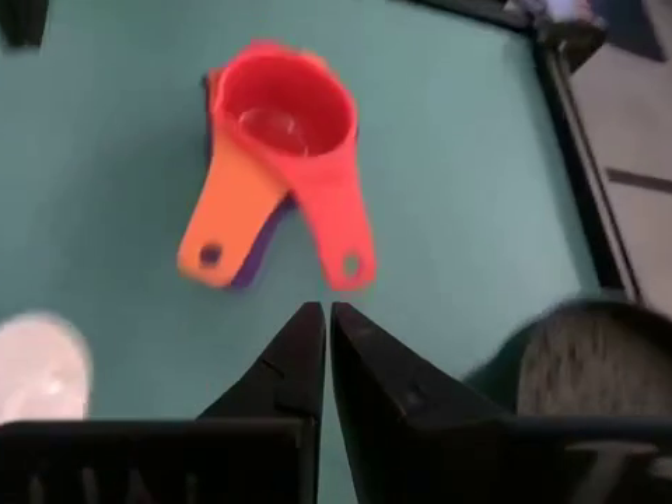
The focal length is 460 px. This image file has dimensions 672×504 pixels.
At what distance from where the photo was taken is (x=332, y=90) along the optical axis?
235 mm

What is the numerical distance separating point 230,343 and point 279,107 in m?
0.13

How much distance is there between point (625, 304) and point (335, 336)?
0.566 feet

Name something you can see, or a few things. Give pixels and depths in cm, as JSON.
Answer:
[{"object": "orange cup", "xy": [228, 224], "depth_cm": 19.4}]

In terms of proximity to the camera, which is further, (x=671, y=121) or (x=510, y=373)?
(x=671, y=121)

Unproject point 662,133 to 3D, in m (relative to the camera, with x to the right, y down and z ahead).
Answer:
(1.298, -0.473, 1.948)

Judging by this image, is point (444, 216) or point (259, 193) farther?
point (444, 216)

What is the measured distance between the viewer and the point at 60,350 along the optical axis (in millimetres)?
141

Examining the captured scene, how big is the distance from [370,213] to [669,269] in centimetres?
170.2

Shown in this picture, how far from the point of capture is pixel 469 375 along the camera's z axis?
269mm

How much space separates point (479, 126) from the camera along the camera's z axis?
0.37m

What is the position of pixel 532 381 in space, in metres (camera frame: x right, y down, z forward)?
(0.074, 0.049, 0.181)

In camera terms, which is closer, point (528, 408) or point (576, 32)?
point (528, 408)

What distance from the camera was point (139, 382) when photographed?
8.17 inches

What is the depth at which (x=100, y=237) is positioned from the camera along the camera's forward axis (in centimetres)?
23.1

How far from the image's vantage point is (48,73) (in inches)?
10.38

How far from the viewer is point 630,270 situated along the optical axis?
0.33 metres

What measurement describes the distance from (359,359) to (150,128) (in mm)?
246
